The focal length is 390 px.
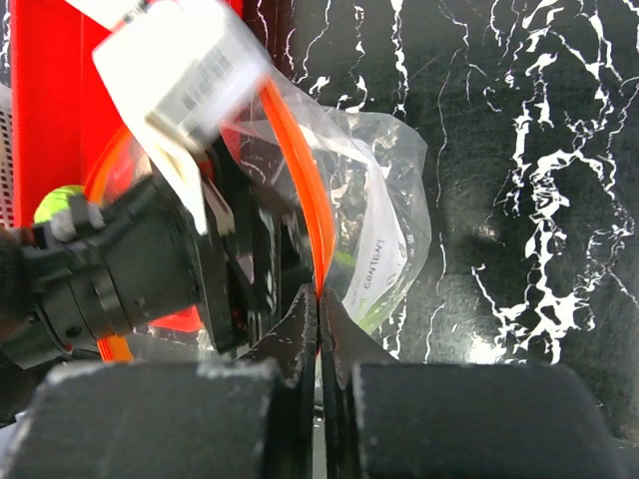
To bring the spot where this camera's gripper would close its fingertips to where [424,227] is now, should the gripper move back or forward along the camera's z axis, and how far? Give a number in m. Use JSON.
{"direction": "forward", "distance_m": 0.192}

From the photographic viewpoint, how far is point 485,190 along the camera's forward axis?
321 mm

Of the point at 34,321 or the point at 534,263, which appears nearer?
the point at 34,321

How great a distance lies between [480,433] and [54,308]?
0.17m

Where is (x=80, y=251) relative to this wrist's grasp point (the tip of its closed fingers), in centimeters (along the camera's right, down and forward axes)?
(-9.3, -1.6, 0.2)

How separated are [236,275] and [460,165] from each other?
23.3cm

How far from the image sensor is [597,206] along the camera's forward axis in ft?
0.95

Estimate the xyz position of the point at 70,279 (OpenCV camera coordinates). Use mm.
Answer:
(-98, 14, 150)

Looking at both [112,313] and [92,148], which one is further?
[92,148]

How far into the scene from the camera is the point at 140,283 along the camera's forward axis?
16.2 centimetres

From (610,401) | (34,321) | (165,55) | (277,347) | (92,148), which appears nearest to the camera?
(610,401)

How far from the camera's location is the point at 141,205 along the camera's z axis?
0.16 m

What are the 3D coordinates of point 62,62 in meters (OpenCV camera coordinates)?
(-0.329, -0.229, 0.487)

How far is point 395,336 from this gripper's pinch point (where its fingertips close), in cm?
22.9

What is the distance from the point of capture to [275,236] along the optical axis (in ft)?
0.52

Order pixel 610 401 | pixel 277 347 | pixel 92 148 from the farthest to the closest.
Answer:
pixel 92 148, pixel 277 347, pixel 610 401

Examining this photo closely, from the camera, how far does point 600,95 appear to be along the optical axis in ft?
0.94

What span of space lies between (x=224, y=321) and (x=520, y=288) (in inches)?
9.62

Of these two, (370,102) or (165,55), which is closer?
(165,55)

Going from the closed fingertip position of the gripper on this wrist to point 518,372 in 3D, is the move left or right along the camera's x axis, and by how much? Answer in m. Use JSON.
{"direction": "right", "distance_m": 0.019}

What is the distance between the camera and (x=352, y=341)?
3.61 inches

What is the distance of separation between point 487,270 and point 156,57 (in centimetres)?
28.9

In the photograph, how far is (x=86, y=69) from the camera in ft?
1.66

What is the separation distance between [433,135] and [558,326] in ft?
0.61

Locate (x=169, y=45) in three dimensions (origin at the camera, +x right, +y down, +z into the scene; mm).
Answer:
(-46, -59, 115)

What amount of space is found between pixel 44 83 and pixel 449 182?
0.49 meters

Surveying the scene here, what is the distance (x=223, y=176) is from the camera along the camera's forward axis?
0.17 m
